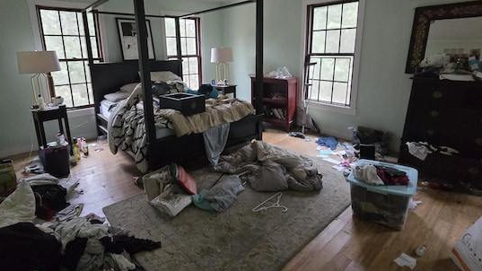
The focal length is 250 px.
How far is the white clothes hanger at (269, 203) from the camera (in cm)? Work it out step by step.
Opposite edges: (252, 209), (287, 208)
Physical size ≈ 32.5 cm
Apparent size = √((287 − 252)² + (209 − 208)²) = 35 px
Depth = focal length × physical size / apparent size = 250 × 32.5 / 35 = 232.1 cm
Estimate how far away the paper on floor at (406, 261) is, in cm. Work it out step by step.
Opposite edges: (396, 257), (415, 266)
Physical size ≈ 14.1 cm
Apparent size = √((415 − 396)² + (266 − 257)²) = 21 px
Depth = focal length × physical size / apparent size = 250 × 14.1 / 21 = 167.9 cm
